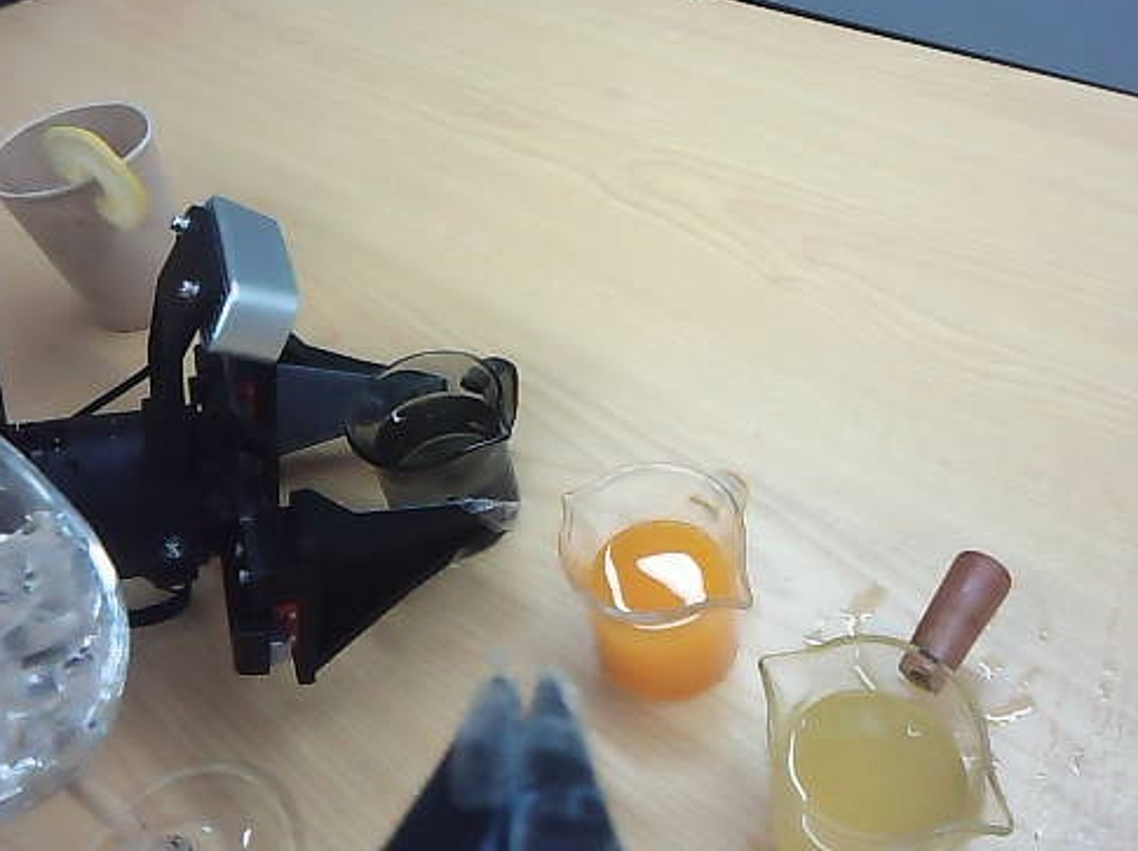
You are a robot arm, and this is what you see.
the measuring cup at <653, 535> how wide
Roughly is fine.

6 cm.

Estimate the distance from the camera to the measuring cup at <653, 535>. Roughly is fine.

36 cm.

